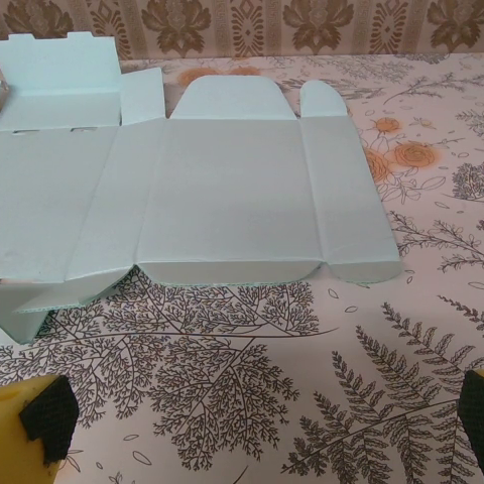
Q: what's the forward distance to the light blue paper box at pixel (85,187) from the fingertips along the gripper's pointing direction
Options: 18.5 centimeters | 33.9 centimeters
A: 18.5 centimeters
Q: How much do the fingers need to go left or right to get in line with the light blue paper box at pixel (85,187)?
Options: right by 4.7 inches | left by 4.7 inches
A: left by 4.7 inches
